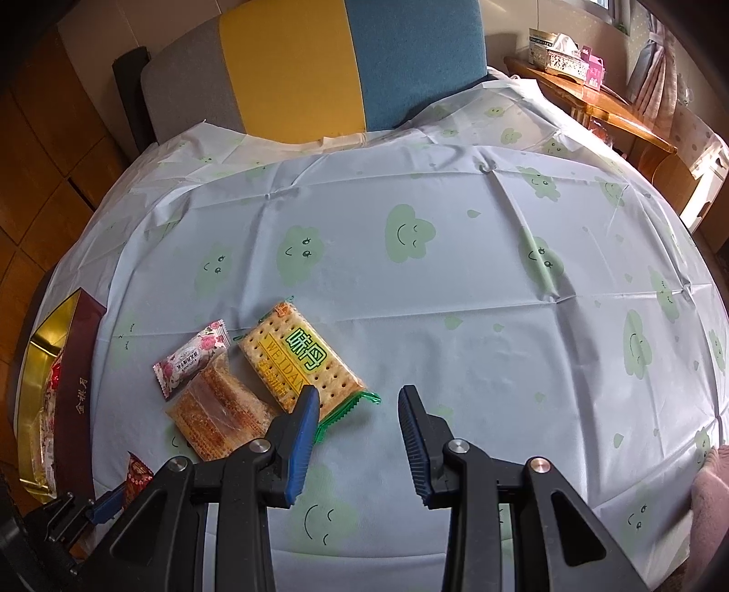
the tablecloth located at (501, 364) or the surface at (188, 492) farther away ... tablecloth located at (501, 364)
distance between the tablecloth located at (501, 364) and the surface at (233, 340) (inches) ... 7.9
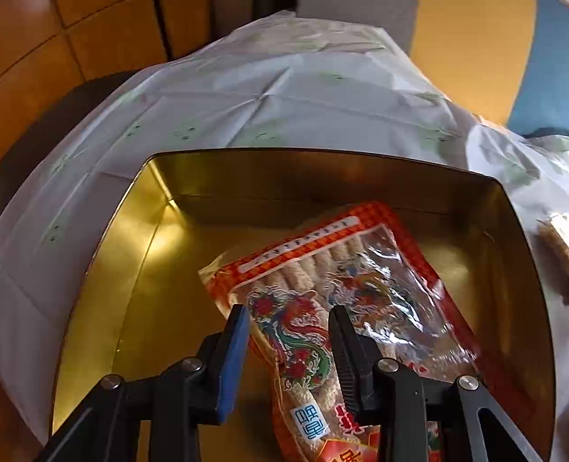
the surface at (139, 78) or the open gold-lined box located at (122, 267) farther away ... surface at (139, 78)
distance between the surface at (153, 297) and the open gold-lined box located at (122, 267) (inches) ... 1.2
